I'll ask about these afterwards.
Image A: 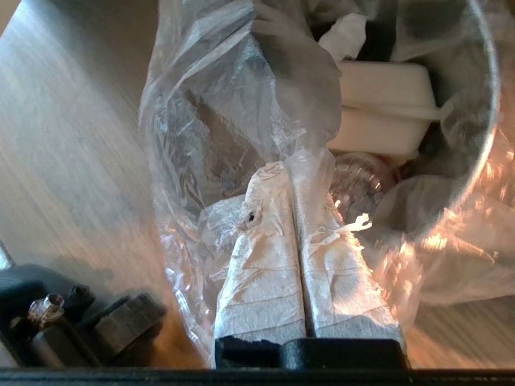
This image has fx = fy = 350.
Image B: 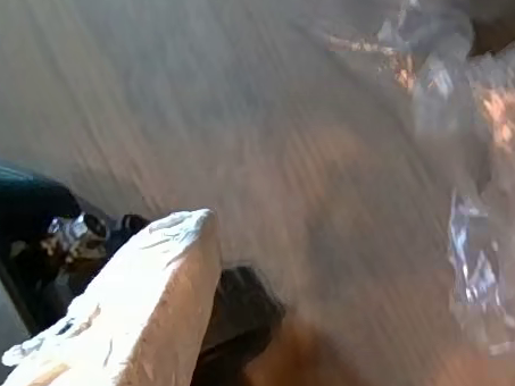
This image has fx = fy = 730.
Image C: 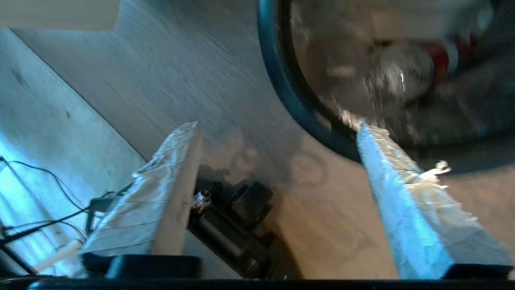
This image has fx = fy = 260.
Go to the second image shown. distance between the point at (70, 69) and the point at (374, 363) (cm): 42
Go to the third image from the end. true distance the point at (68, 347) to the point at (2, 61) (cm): 59
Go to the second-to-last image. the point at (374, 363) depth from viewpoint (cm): 61
